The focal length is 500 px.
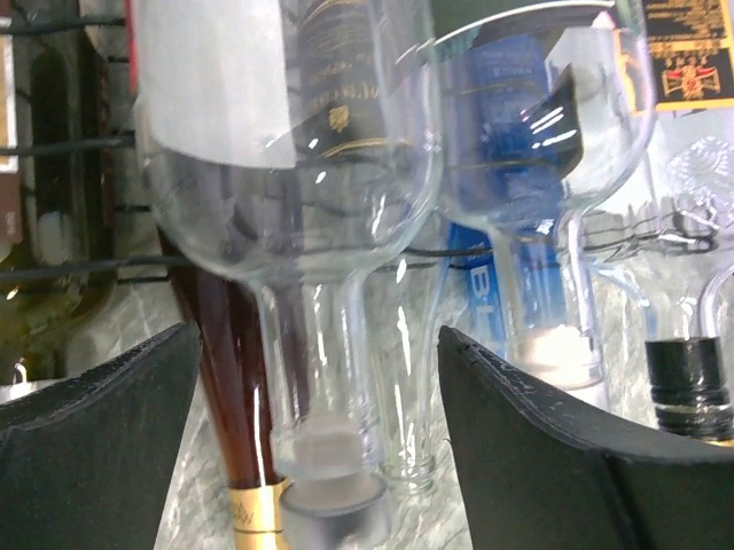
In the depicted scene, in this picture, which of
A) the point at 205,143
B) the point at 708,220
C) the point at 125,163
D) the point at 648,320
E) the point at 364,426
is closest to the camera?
the point at 205,143

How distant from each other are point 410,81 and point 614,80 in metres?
0.074

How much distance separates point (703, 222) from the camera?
0.213m

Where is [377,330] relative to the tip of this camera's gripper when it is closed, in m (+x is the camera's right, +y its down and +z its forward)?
(0.021, 0.018, 0.176)

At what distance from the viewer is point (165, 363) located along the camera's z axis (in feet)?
0.380

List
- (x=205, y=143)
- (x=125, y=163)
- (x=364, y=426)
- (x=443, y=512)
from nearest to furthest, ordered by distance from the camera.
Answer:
(x=205, y=143), (x=364, y=426), (x=125, y=163), (x=443, y=512)

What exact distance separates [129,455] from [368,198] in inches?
3.39

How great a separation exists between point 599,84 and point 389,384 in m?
0.211

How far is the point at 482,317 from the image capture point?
0.339 m

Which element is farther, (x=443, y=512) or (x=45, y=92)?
(x=443, y=512)

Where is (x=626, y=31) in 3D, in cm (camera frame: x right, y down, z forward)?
(8.2, -7.7, 16.0)

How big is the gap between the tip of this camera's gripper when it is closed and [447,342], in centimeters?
3.9

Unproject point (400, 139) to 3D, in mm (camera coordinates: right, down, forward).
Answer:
(9, -38, 140)

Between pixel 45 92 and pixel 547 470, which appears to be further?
pixel 45 92

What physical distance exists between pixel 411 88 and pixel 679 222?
141 millimetres

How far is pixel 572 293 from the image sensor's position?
183 millimetres

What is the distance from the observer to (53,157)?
0.186 m

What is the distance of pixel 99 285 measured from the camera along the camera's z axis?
208mm

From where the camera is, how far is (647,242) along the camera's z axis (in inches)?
8.60

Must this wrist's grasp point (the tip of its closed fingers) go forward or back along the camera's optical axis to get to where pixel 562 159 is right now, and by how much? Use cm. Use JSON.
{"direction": "forward", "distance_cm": 2.2}

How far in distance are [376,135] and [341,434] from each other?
0.083m

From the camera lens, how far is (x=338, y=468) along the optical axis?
0.447 feet

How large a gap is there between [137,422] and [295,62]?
9.3 cm

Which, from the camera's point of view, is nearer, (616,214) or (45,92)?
(45,92)

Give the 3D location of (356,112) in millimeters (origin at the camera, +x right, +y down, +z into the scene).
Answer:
(-3, -43, 132)

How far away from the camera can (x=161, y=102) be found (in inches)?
4.76

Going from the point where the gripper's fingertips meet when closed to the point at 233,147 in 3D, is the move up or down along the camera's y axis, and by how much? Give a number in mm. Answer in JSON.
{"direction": "up", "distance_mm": 49}
